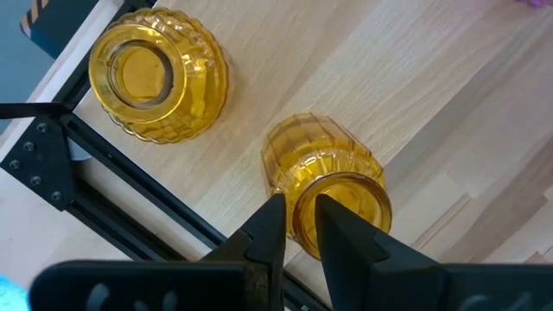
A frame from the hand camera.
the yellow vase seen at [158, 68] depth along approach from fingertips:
17 millimeters
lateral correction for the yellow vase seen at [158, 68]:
57 millimeters left
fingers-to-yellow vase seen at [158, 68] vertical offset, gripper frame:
51 millimeters up
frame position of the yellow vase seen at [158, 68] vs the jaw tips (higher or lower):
higher
